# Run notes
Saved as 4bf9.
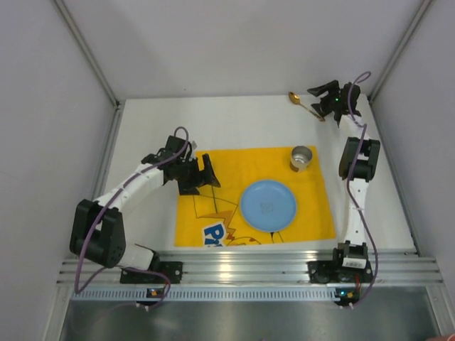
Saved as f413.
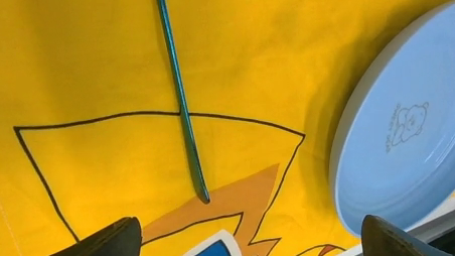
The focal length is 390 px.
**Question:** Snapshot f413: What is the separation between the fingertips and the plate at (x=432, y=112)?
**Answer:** Roughly 23.9 cm.

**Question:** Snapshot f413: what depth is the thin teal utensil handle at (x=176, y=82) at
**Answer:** Roughly 19.3 cm.

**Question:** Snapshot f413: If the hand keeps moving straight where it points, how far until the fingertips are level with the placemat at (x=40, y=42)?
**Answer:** Roughly 5.8 cm.

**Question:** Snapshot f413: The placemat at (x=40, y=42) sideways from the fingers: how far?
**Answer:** 8.3 cm left.

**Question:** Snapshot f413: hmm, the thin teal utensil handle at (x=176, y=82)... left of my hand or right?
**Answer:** Left.

